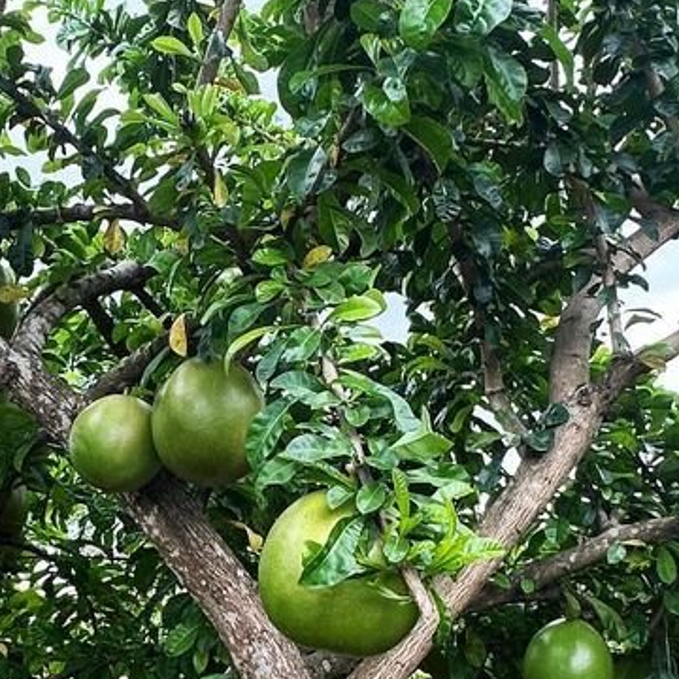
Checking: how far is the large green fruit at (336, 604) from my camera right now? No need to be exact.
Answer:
1.4 m
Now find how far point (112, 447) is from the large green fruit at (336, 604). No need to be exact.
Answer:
0.5 m
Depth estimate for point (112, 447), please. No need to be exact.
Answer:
1.7 m
